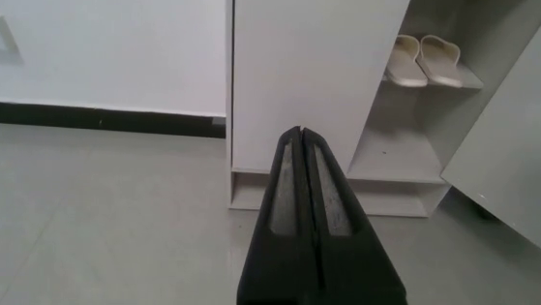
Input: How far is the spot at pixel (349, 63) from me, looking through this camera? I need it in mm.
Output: Around 471 millimeters.
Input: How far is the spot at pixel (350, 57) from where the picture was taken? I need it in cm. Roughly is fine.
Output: Around 46 centimeters.
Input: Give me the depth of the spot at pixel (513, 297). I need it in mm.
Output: Around 647 millimeters.
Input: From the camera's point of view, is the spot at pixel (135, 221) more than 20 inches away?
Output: Yes.
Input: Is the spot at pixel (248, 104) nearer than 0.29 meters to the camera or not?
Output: No.
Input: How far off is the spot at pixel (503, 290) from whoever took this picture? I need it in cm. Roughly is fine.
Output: Around 66 centimeters.
